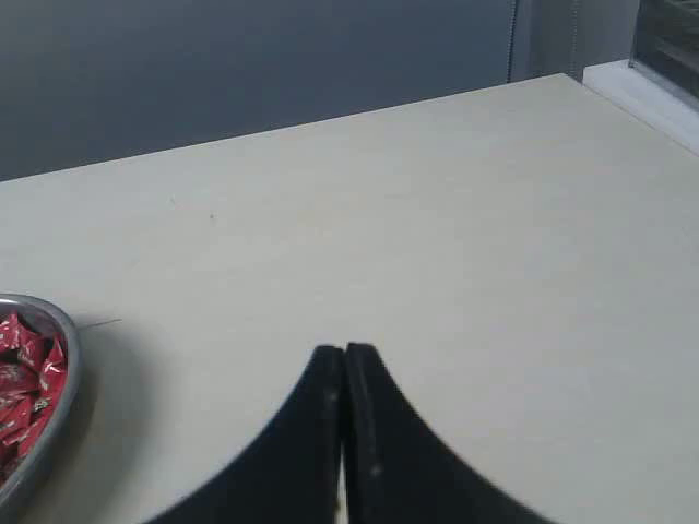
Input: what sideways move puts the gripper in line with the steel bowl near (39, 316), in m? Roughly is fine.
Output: Left 0.21 metres
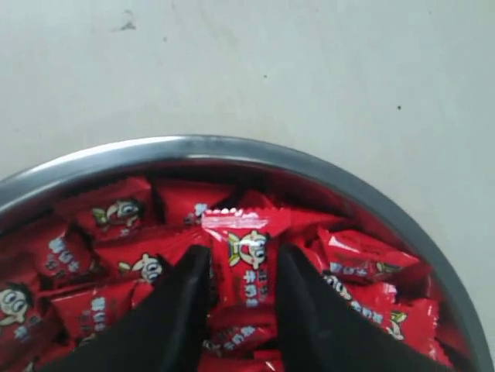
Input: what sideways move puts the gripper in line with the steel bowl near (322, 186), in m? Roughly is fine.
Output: Right 0.03 metres
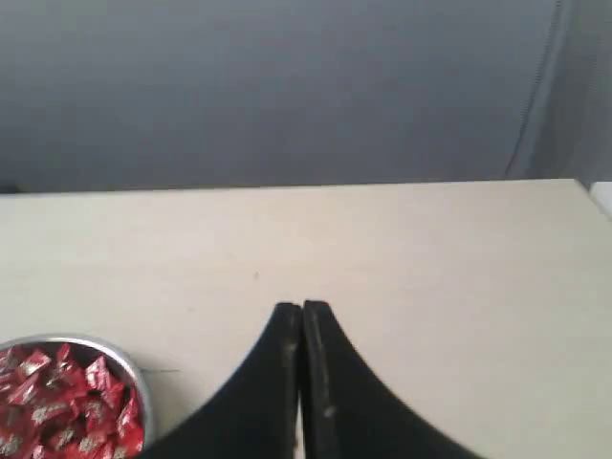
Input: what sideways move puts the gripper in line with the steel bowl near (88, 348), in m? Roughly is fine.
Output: Left 0.20 metres
